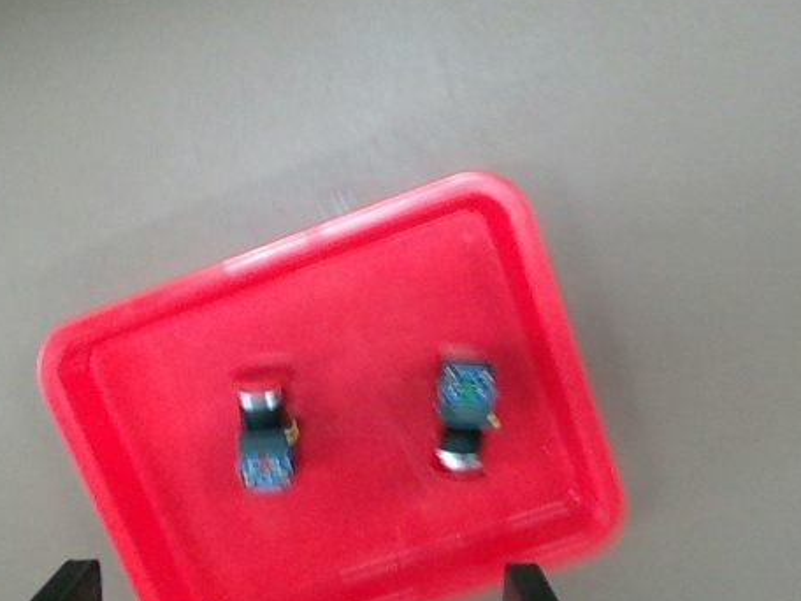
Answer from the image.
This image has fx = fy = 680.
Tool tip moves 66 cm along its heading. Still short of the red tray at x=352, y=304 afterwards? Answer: no
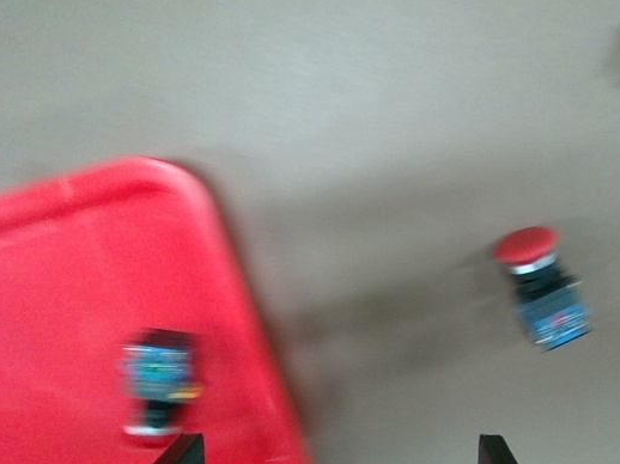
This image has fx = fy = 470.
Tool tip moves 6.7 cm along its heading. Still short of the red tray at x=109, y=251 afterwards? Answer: yes
